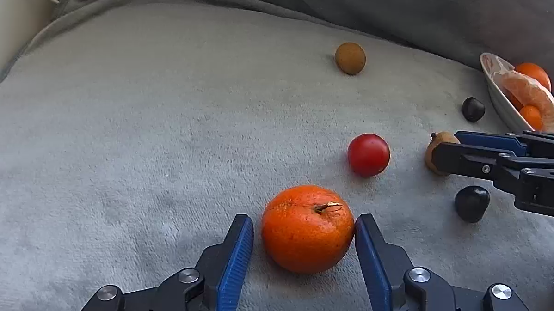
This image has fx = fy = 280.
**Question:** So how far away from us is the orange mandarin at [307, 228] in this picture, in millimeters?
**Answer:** 106 mm

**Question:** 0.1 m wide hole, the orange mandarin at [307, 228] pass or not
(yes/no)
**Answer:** yes

